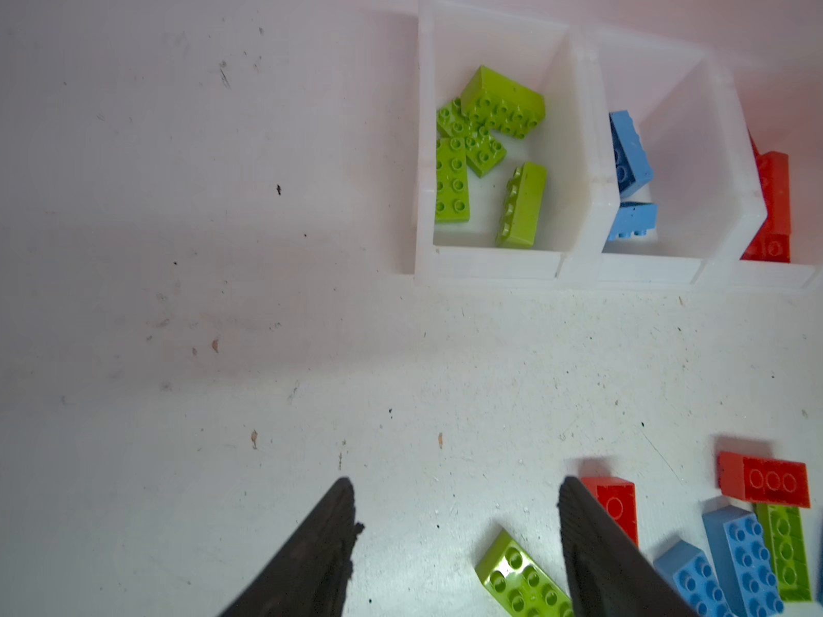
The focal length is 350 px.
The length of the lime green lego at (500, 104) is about 2.6 inches.
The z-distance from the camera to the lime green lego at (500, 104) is 10.7 inches.
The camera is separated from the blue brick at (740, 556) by 10.1 inches.
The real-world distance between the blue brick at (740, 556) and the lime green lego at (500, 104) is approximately 14.5 inches.
